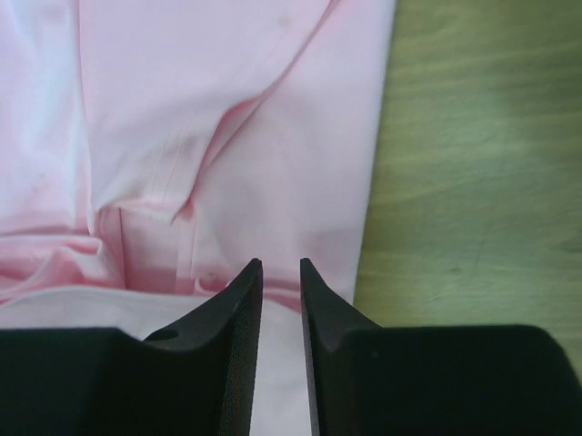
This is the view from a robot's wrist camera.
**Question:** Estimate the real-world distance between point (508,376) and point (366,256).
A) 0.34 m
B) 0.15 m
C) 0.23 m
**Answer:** B) 0.15 m

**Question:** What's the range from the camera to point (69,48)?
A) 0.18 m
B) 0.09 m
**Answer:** A) 0.18 m

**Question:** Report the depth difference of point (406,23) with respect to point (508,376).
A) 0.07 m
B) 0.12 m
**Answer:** B) 0.12 m

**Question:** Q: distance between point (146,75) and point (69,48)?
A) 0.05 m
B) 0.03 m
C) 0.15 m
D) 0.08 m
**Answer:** A) 0.05 m

